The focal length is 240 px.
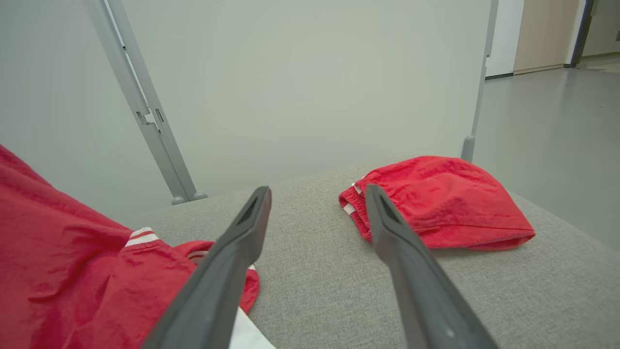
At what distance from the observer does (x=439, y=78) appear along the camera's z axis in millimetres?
713

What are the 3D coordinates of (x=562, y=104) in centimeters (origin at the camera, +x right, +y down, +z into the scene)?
(240.1, -66.6, 214.5)

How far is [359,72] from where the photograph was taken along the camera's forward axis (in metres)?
0.667

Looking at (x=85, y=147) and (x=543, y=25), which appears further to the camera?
(x=543, y=25)

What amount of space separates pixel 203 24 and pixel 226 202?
442mm

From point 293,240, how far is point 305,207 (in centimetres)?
7.0

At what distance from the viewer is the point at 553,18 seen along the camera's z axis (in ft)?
9.237

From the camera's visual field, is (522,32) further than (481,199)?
Yes

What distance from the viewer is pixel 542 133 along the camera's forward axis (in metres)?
1.784

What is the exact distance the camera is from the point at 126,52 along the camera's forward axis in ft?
1.822

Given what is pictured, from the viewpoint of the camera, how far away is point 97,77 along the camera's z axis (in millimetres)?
565

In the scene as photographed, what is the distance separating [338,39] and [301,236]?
546mm

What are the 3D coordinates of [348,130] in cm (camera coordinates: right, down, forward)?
(12.4, -13.4, 73.5)

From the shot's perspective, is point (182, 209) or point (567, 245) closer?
point (567, 245)

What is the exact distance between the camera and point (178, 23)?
54.8cm

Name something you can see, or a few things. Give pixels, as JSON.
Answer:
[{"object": "garment", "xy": [62, 261]}]

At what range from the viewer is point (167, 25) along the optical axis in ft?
1.789

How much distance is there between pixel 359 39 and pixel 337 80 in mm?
116
